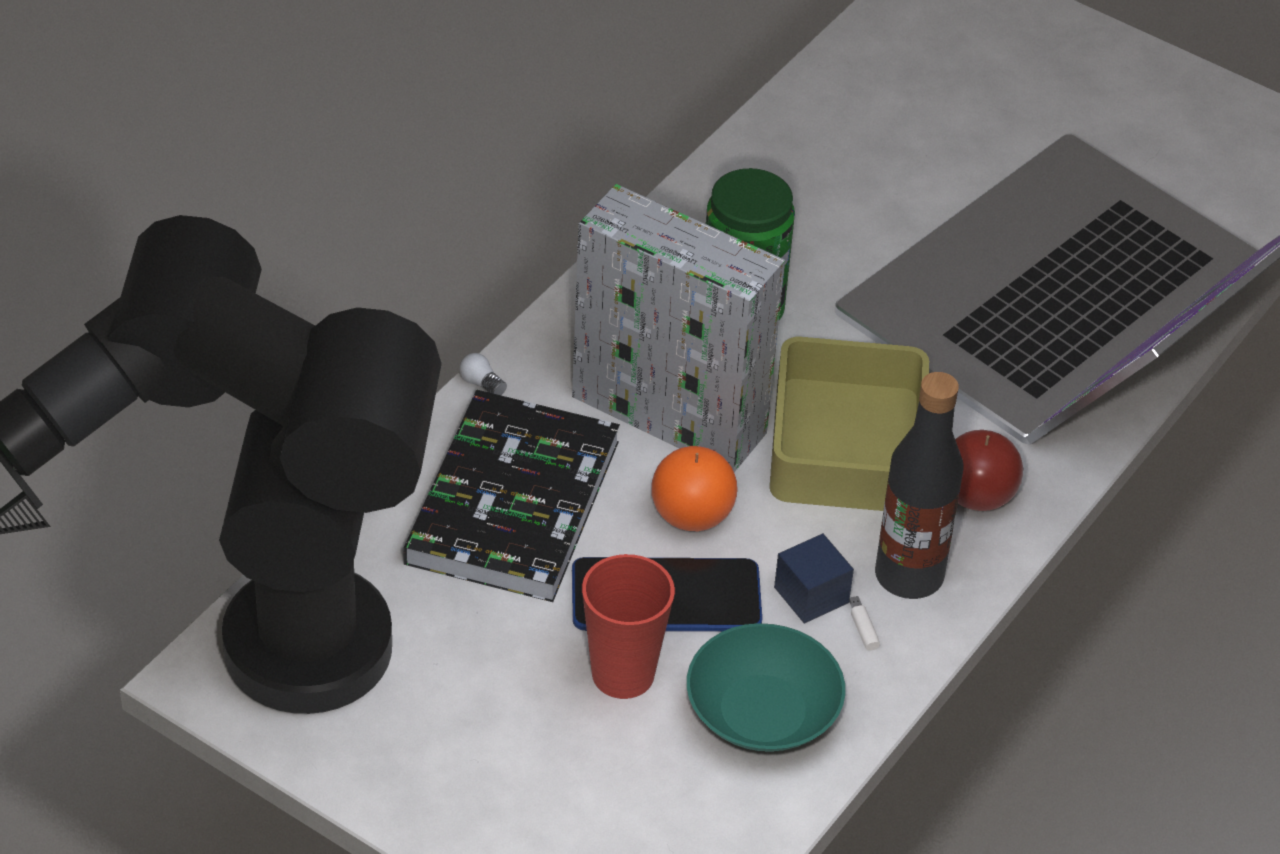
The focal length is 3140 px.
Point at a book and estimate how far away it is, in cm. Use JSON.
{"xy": [512, 495], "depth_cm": 269.8}
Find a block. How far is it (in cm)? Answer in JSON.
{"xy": [813, 578], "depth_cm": 261.8}
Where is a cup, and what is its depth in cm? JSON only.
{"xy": [626, 622], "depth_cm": 249.6}
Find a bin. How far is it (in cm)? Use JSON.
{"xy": [841, 419], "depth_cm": 280.4}
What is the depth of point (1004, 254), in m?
2.946
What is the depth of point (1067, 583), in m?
3.662
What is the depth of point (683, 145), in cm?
415.5
